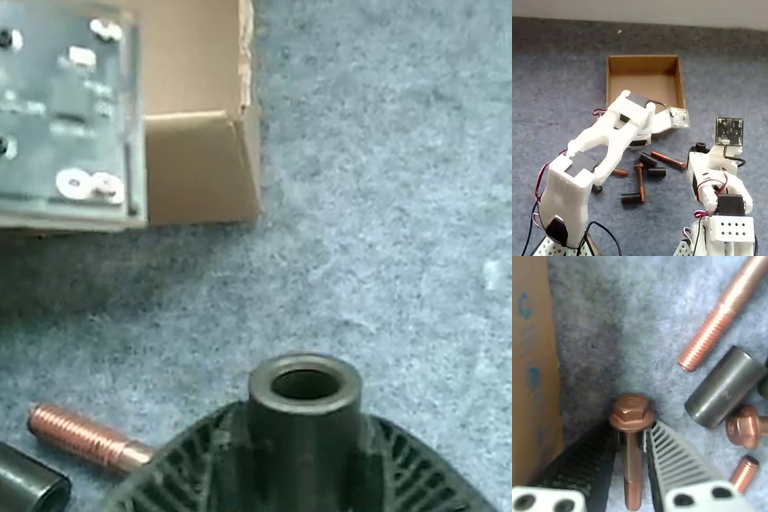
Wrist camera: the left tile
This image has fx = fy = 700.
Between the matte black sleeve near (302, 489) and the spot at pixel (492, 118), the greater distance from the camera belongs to the spot at pixel (492, 118).
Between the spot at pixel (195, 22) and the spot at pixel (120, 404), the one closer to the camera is the spot at pixel (120, 404).
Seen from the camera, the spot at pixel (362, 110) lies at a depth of 23.0 centimetres.
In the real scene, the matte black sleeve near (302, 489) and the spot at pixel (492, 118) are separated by 15.6 centimetres, point to point.
